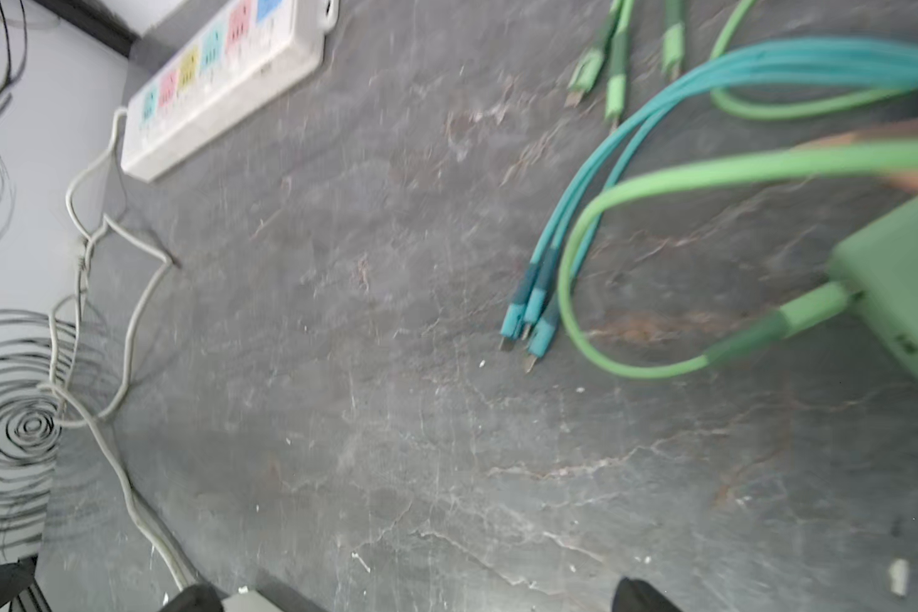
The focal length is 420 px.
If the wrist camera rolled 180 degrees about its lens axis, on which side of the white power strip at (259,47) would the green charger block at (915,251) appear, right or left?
Left
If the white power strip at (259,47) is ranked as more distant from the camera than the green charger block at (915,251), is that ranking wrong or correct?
Correct
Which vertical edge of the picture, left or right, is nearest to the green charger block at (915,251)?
Right
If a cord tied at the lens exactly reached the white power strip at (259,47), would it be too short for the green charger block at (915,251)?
No
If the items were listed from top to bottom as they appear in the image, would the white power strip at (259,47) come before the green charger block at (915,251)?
Yes
